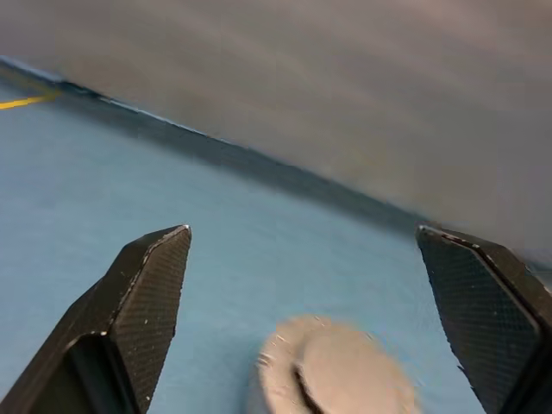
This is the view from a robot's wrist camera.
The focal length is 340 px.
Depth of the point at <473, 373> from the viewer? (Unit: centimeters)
7.7cm

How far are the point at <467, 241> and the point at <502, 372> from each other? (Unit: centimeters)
2.8cm

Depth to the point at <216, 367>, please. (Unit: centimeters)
27.5cm

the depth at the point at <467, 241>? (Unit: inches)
3.1in

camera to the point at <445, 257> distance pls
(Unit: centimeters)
8.9cm

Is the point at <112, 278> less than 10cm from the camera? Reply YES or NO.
YES

